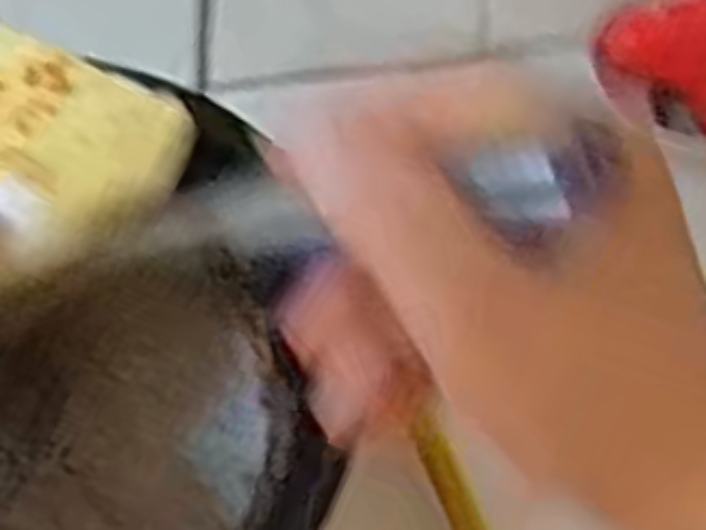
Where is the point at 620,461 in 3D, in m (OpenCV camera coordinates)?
(0.051, 0.038, 0.241)

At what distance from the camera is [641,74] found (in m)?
0.828

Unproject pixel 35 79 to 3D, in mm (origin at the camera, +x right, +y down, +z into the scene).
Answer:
(-158, -93, 650)

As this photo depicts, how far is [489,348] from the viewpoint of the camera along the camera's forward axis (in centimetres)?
23.9

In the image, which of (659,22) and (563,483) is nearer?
(563,483)

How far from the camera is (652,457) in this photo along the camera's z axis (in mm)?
239

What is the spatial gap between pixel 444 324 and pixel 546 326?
0.064 feet

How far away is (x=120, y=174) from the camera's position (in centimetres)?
66.5

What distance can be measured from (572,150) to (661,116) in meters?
0.663

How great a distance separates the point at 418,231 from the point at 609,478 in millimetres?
60

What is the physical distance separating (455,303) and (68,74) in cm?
45.6

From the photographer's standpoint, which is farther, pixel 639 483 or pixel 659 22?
pixel 659 22

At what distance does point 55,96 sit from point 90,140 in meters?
0.027

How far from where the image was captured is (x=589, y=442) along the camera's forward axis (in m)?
0.241

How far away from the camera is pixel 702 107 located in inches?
32.76

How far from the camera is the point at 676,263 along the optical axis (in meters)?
0.267

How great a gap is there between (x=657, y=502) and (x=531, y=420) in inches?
1.15

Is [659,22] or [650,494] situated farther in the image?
[659,22]

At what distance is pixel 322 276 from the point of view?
0.979ft

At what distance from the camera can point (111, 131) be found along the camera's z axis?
2.171ft

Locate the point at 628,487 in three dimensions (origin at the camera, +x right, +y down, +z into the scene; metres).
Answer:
(0.053, 0.043, 0.241)
